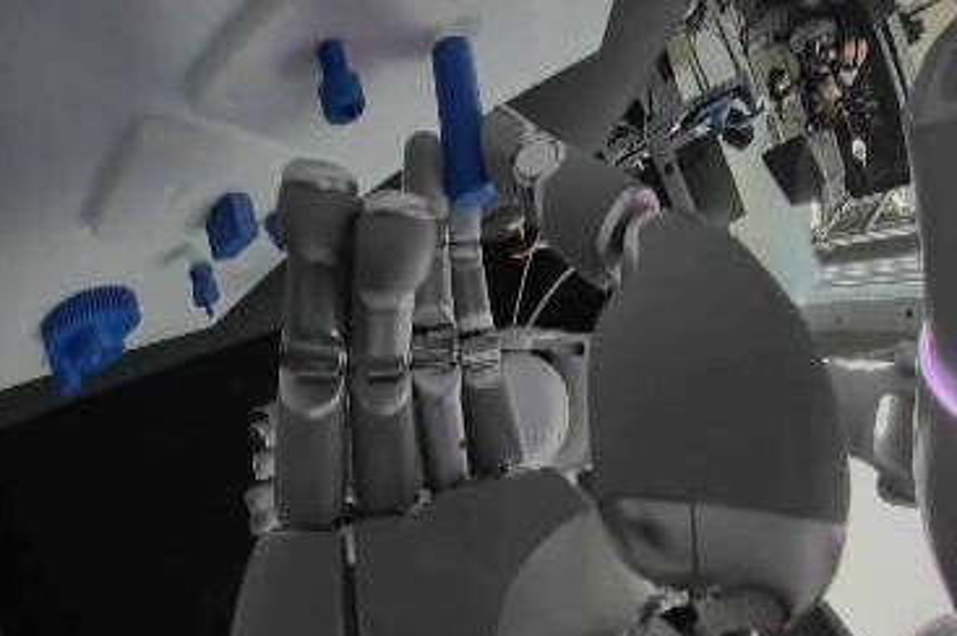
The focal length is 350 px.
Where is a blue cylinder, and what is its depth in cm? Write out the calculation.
Location: (342, 95)
Edge pixels: (330, 39), (347, 121)
Span in pixels = sqrt((347 - 330)^2 + (121 - 39)^2) = 84 px
Physical span ≈ 2.2 cm
Distance from the camera = focal length * physical span / span in pixels = 350 * 2.2 / 84 = 9.2 cm
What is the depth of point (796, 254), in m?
2.79
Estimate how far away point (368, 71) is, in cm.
11.4
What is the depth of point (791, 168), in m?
2.26
